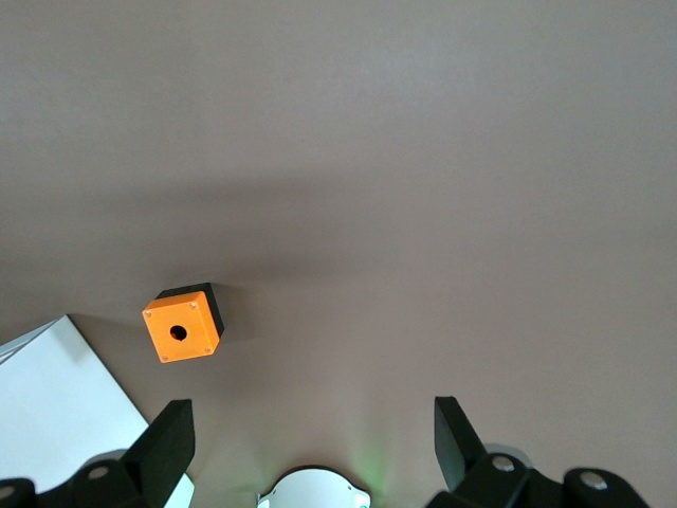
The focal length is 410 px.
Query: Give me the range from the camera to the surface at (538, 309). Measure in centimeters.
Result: ~59 cm
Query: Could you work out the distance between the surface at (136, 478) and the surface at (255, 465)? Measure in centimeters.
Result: ~62 cm
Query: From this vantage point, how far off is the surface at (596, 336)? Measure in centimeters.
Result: ~60 cm
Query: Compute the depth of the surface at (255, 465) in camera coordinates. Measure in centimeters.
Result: ~66 cm
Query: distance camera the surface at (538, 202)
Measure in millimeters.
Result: ~535 mm
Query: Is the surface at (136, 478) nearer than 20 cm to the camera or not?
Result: yes
